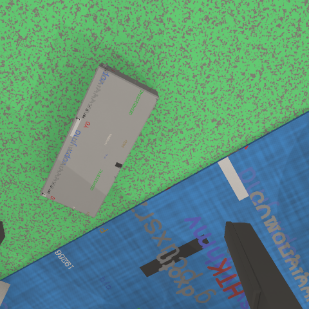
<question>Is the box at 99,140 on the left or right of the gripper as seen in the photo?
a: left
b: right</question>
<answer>a</answer>
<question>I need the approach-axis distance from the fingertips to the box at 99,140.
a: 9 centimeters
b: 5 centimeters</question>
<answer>a</answer>
